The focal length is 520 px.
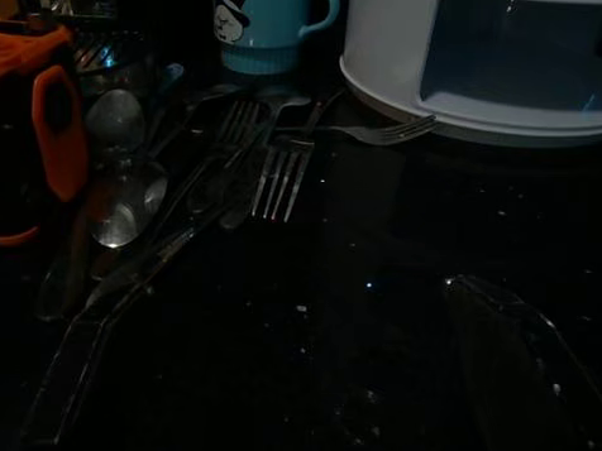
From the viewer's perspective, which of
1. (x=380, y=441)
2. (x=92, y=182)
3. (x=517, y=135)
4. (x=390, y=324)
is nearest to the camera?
(x=380, y=441)

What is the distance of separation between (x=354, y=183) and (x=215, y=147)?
95 millimetres

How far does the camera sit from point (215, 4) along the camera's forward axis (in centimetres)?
43.1

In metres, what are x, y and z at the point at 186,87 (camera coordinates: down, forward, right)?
(-0.115, 0.420, -0.095)

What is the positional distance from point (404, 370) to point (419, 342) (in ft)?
0.057

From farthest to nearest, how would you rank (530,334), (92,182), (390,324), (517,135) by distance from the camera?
(517,135) → (92,182) → (390,324) → (530,334)

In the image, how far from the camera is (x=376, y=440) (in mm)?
184

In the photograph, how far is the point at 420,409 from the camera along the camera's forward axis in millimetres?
195

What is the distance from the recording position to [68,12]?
16.12 inches

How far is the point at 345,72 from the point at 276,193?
17.8 centimetres

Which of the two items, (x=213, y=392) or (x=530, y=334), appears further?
(x=213, y=392)

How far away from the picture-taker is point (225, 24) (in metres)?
0.428

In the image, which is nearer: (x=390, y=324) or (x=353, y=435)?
(x=353, y=435)

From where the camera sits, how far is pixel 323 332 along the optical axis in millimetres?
223

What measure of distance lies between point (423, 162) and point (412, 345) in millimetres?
160

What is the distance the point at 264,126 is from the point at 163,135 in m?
0.069

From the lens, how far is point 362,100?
408 millimetres

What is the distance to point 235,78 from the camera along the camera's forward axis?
1.436 ft

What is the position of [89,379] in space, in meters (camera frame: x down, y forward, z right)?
(0.022, 0.070, -0.030)

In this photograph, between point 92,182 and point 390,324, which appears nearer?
point 390,324

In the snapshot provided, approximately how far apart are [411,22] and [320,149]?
103 millimetres

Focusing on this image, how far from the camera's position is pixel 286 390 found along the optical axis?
0.198m

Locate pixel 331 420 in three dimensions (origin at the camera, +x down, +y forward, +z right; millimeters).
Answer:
(71, 189, 11)
